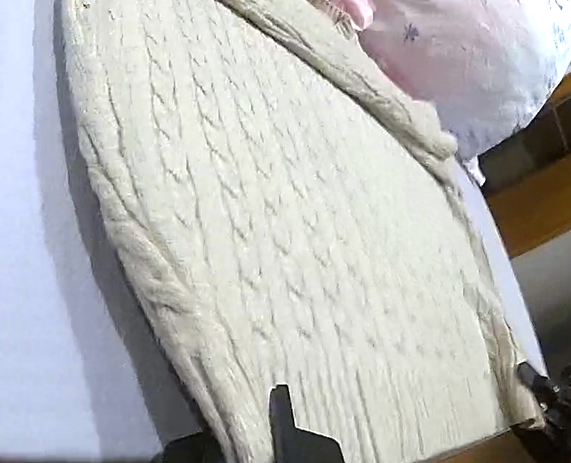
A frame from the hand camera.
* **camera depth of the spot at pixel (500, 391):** 0.33 m
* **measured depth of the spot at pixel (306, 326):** 0.17 m
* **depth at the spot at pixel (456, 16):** 0.52 m
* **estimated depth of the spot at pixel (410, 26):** 0.52 m
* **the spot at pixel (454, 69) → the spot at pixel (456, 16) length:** 0.09 m
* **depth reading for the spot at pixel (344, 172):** 0.27 m
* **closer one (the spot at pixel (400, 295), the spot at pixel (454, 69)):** the spot at pixel (400, 295)
